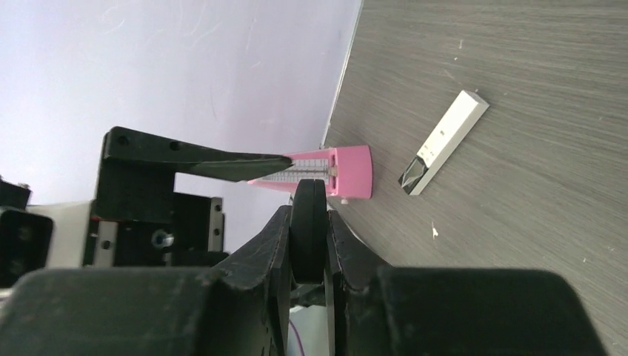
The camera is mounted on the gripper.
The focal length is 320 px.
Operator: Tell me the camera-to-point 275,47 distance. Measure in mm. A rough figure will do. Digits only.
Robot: 623
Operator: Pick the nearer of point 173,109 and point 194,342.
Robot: point 194,342
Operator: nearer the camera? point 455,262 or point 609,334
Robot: point 609,334
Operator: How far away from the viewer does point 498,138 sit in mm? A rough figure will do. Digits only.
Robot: 360
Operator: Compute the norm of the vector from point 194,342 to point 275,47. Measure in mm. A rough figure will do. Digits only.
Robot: 654
